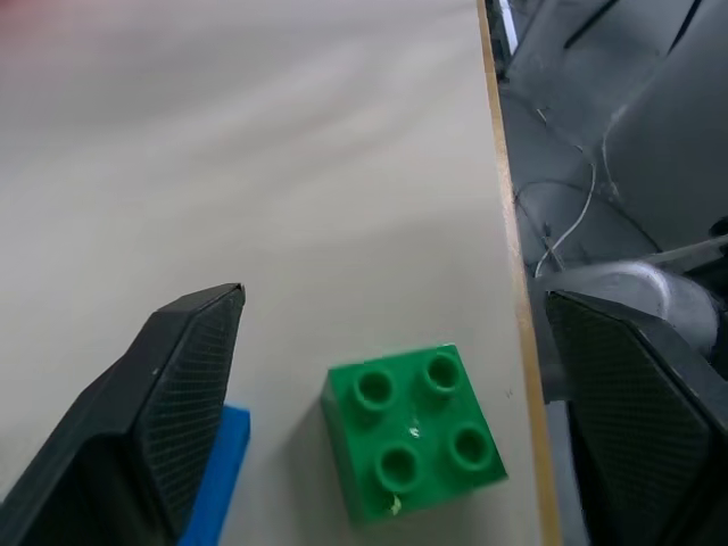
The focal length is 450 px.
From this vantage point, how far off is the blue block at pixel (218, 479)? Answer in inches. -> 4 in.
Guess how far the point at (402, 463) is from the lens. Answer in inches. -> 3 in.
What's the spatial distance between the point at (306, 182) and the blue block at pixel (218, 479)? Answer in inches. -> 4 in.
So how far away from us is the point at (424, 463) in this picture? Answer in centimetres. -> 9 cm.
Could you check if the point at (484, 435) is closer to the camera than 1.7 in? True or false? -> False.
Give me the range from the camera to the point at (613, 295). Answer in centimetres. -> 30 cm.
